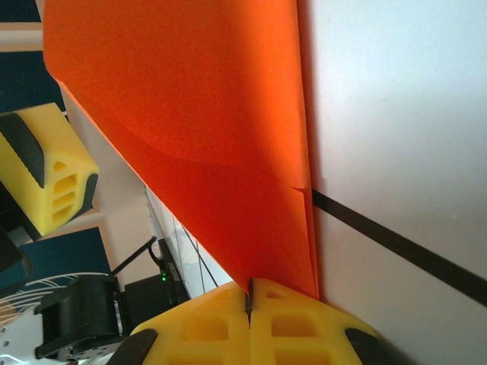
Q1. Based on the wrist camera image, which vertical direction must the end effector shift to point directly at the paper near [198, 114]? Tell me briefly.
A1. Needs to go up.

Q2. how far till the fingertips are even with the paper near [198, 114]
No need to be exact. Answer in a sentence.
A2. I'd say 10 millimetres.

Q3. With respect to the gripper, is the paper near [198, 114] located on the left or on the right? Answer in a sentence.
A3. The answer is left.

